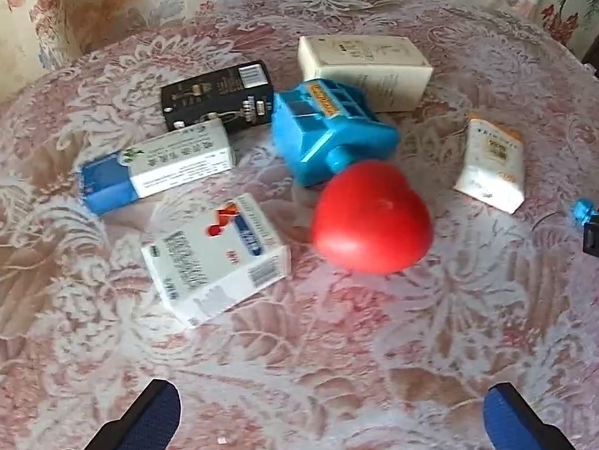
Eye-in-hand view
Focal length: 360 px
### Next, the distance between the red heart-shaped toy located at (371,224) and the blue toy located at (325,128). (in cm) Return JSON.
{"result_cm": 6.9}

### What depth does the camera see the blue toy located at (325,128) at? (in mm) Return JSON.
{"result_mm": 203}

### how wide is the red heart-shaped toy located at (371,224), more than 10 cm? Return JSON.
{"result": false}

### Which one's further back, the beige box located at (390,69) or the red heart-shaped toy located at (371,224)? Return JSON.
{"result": "beige box"}

